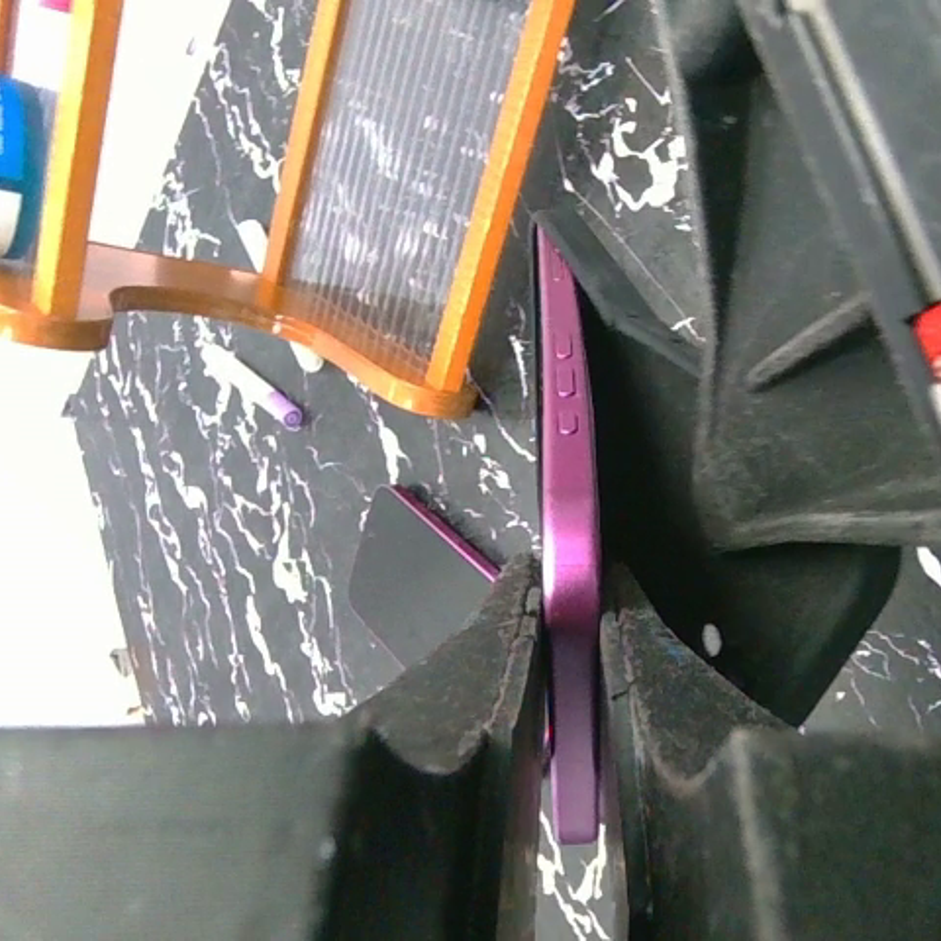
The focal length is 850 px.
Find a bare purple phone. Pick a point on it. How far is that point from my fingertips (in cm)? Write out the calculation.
Where the fingertips would meet: at (571, 580), depth ≈ 14.9 cm
Bare purple phone: at (567, 416), depth ≈ 14.1 cm
Ahead = object depth - fingertip depth = 14.1 - 14.9 = -0.8 cm
Right of the fingertips ≈ 0.0 cm
Down from the fingertips ≈ -2.8 cm
Total distance = √(ahead² + right² + down²) = √((-0.8)² + 0.0² + (-2.8)²) = 2.9 cm
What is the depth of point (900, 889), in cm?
3.0
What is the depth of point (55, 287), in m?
0.270
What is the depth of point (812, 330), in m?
0.106
